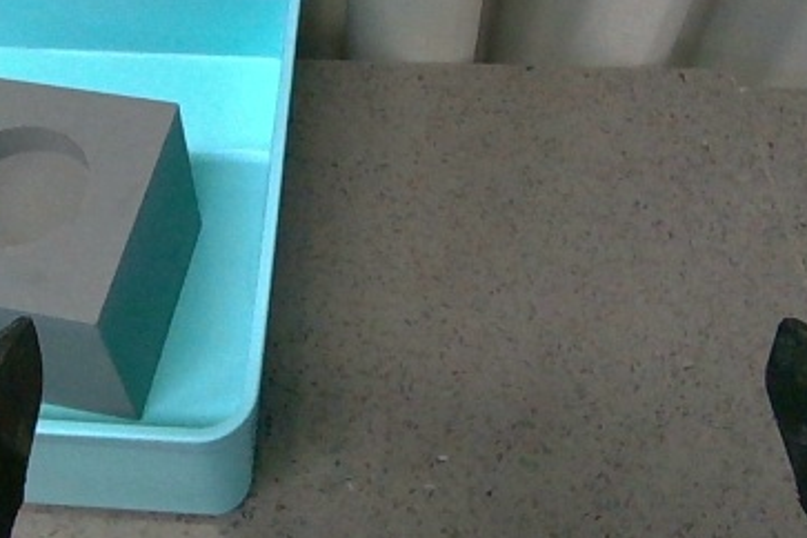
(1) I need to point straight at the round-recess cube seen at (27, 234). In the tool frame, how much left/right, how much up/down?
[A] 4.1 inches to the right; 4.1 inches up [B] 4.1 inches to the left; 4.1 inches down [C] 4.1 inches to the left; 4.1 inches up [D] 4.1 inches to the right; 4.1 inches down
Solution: [B]
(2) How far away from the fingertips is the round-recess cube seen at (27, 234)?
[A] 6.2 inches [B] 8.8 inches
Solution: [B]
